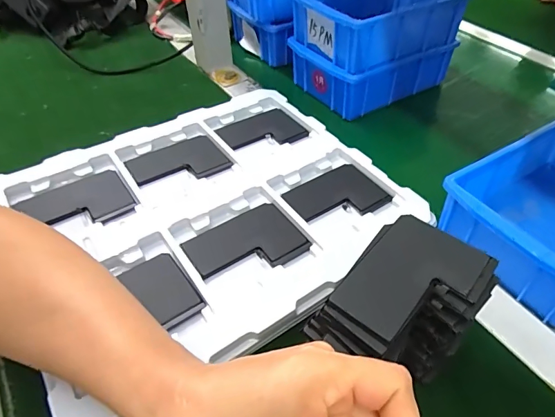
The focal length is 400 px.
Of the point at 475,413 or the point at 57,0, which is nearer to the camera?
the point at 475,413

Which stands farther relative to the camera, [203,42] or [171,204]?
[203,42]

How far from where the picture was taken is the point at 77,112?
0.52m

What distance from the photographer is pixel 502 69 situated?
606 millimetres

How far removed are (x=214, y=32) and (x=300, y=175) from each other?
0.985 feet

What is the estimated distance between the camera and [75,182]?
1.327 ft

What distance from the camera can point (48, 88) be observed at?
0.55 metres

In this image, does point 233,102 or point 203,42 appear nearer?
point 233,102

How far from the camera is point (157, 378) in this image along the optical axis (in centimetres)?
19.9

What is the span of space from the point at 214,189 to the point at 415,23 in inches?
11.86

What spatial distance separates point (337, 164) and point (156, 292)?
0.719 ft

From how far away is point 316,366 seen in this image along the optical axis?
0.581 feet

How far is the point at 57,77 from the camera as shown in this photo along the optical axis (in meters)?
0.57

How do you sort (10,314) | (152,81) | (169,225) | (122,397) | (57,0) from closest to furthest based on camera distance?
(122,397) → (10,314) → (169,225) → (152,81) → (57,0)

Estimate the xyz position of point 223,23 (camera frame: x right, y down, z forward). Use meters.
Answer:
(-0.074, -0.259, 0.564)

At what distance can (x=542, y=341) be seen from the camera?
291 mm

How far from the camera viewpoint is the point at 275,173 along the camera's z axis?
0.40 meters

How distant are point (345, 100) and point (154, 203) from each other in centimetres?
25.5

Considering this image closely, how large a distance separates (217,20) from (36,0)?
1.017 ft

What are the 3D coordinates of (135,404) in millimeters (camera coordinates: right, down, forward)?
(-65, 90, 196)

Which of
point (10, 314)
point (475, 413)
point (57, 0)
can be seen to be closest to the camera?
point (10, 314)

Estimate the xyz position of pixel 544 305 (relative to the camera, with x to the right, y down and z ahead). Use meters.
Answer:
(0.205, 0.074, 0.296)

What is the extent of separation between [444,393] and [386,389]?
120mm
